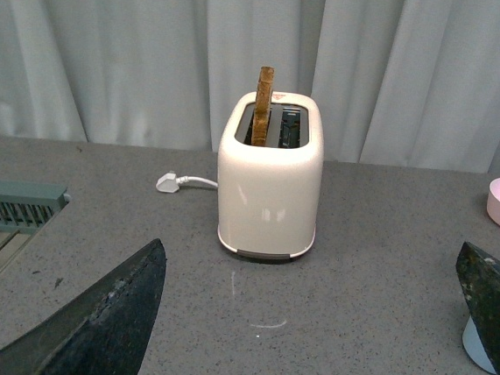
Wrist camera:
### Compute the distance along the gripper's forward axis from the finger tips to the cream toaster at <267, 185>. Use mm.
273 mm

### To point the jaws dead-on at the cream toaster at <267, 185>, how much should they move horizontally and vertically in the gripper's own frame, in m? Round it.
Left: 0.02 m / down: 0.13 m

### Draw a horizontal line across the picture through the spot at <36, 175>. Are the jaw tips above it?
No

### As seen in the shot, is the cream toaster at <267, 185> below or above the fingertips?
Above

